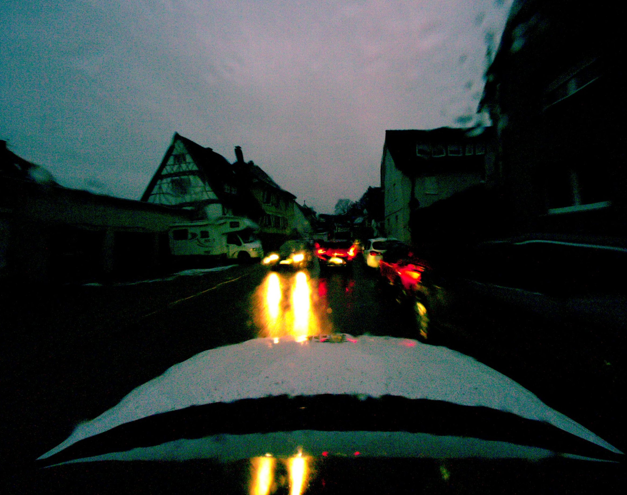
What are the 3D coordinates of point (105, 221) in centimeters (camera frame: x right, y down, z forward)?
(-1044, -130, 1345)

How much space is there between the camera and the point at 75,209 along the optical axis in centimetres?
1200

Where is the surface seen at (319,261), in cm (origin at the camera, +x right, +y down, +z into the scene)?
(27, 63, 1180)

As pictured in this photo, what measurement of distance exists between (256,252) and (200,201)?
9834mm

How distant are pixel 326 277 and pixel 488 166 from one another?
803cm

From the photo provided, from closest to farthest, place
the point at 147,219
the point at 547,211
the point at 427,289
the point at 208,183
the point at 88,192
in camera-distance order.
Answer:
the point at 427,289 < the point at 547,211 < the point at 88,192 < the point at 147,219 < the point at 208,183

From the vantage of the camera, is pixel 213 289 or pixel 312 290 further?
pixel 213 289

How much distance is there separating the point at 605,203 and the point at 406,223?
14.4 metres

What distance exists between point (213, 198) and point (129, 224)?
8.44 metres

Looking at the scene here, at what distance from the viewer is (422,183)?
19329 mm

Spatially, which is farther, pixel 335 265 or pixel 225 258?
pixel 225 258

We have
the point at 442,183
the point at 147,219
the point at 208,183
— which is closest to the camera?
the point at 147,219

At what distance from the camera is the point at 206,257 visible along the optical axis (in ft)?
54.8

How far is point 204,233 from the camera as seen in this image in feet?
54.7

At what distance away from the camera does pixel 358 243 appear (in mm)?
21915

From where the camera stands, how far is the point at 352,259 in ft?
38.4

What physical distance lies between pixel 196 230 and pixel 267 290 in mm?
11178

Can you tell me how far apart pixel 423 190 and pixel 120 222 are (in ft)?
64.1

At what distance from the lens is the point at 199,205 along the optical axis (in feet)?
74.7

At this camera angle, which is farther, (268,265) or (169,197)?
(169,197)

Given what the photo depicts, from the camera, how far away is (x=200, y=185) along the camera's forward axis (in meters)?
22.9

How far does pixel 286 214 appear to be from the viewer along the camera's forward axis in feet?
121

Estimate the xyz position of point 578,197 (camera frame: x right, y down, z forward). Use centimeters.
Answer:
(647, -121, 605)
